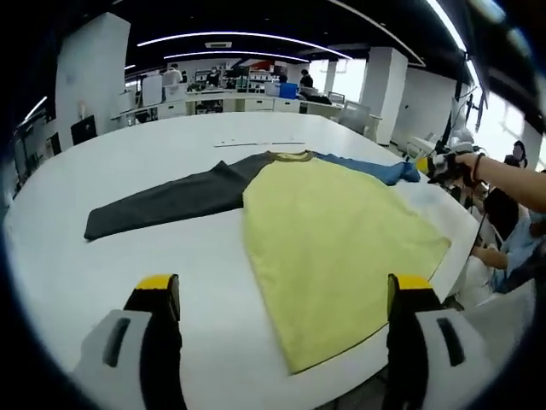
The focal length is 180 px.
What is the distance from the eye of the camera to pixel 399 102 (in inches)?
131.60

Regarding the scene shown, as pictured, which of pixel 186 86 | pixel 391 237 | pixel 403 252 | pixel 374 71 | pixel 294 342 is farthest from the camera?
pixel 374 71

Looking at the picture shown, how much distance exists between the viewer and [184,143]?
48.0 centimetres

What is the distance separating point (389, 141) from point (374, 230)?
15.953 ft

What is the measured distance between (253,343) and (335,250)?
15.2cm

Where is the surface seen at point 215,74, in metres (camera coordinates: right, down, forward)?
(-1.992, -3.821, 4.209)

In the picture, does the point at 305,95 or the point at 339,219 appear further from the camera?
the point at 305,95

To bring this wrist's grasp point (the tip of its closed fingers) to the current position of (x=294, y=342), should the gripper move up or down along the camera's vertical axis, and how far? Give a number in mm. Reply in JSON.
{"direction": "down", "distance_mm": 80}

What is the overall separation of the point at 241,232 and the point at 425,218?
38.6 centimetres

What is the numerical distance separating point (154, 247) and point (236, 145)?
377 mm

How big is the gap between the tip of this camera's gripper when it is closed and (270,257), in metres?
0.083

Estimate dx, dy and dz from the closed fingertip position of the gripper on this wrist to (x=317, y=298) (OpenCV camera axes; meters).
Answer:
(0.041, 0.052, 0.044)

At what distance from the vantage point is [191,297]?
0.490 feet

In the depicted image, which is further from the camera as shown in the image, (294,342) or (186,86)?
(186,86)

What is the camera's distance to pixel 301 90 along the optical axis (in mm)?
3272

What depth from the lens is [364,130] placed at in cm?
239.4

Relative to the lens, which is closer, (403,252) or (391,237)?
(403,252)

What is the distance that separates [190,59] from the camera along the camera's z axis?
14.181 feet

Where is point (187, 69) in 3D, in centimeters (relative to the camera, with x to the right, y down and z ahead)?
(-338.4, -473.0, 453.2)

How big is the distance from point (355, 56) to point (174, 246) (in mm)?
6663

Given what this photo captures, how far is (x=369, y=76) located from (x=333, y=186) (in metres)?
4.804

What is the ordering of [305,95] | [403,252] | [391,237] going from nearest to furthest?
1. [403,252]
2. [391,237]
3. [305,95]

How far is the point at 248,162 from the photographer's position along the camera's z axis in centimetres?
39.6

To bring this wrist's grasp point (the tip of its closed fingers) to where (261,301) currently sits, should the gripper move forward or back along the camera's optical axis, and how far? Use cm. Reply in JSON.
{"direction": "forward", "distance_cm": 3.8}

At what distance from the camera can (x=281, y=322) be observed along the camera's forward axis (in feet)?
0.475

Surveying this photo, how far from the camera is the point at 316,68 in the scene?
18.227 feet

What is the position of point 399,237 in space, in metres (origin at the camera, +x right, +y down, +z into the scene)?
(0.201, 0.061, 0.253)
